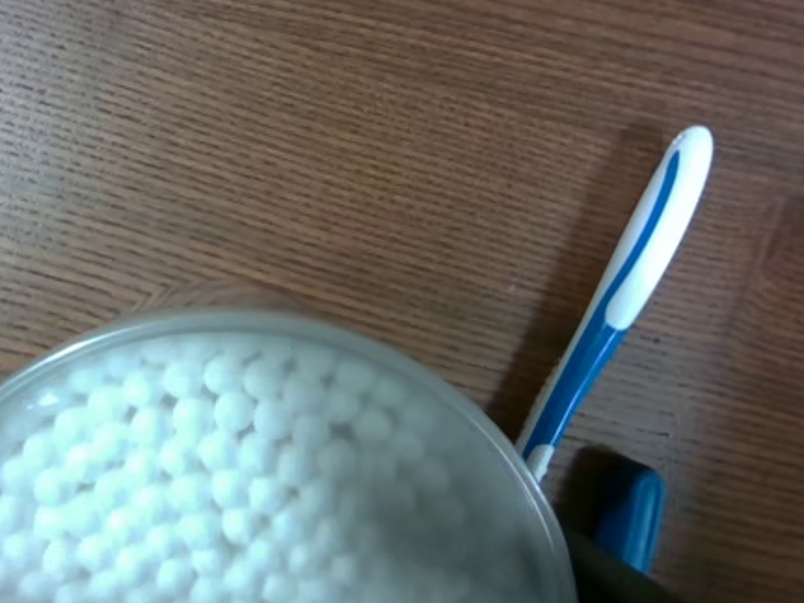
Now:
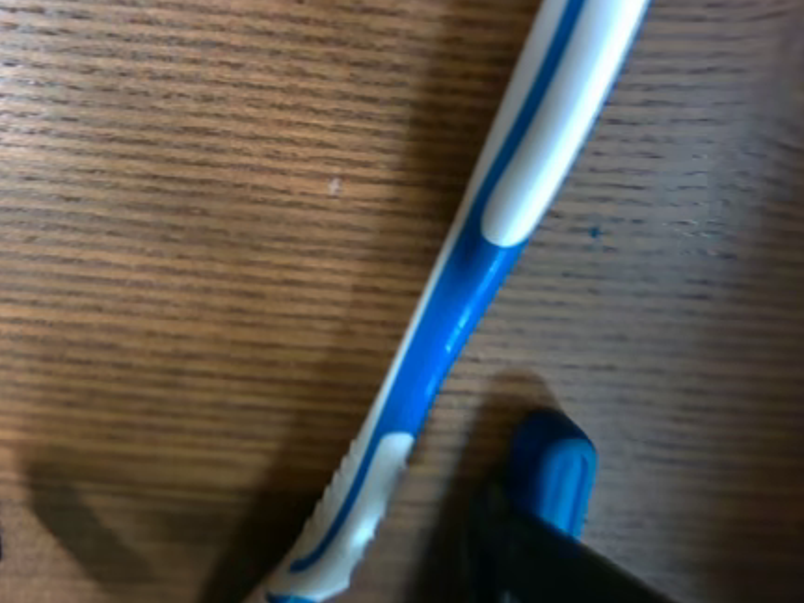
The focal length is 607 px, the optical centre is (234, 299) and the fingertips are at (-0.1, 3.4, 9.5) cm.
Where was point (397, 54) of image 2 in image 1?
[556, 222]
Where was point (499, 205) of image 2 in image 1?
[614, 308]
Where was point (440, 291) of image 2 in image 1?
[576, 353]
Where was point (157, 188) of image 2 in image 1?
[412, 273]
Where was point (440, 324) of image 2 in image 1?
[575, 374]
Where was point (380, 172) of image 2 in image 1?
[538, 285]
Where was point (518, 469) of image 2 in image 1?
[611, 494]
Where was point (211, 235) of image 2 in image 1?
[436, 306]
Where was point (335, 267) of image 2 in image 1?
[505, 338]
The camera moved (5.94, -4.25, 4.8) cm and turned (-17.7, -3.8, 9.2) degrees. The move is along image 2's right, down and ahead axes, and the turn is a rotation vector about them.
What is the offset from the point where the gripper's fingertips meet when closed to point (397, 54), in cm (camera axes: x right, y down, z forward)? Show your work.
Same point in image 1: (556, 222)
Lens distortion: small
Corrected for the turn = (556, 222) rotated by (17.7, 3.8, -9.2) degrees = (614, -55)
Parallax in x = 614 − 397 = 217 px
Pixels from centre = 614 − 234 = 380 px
Depth = (focal length × move right − pixels from centre × move ahead) / parallax = (607 × 5.94 − 380 × 4.8) / 217 = (3605.58 − 1824) / 217 = 1781.58 / 217 = 8.2 cm
Right of the camera = (x − centre x) × depth / focal length = (397 − 234) × 8.2 / 607 = 2.2 cm
Down from the camera = (y − centre y) × depth / focal length = (54 − 299) × 8.2 / 607 = -3.3 cm
From the fingertips = (right, down, depth) − fingertips = (2.2, -3.3, 8.2) − (-0.1, 3.4, 9.5) = (2.3, -6.7, -1.3) cm
Would closing now pinch that exact spot? no
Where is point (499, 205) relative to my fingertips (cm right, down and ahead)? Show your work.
Same point in image 1: (614, 308)
Lens distortion: small
Corrected for the turn = (614, 308) rotated by (17.7, 3.8, -9.2) degrees = (679, 38)
Parallax in x = 679 − 499 = 180 px
Pixels from centre = 679 − 234 = 445 px
Depth = (focal length × move right − pixels from centre × move ahead) / parallax = (607 × 5.94 − 445 × 4.8) / 180 = (3605.58 − 2136) / 180 = 1469.58 / 180 = 8.2 cm
Right of the camera = (x − centre x) × depth / focal length = (499 − 234) × 8.2 / 607 = 3.6 cm
Down from the camera = (y − centre y) × depth / focal length = (205 − 299) × 8.2 / 607 = -1.3 cm
From the fingertips = (right, down, depth) − fingertips = (3.6, -1.3, 8.2) − (-0.1, 3.4, 9.5) = (3.7, -4.7, -1.3) cm
Would closing now pinch that exact spot? no
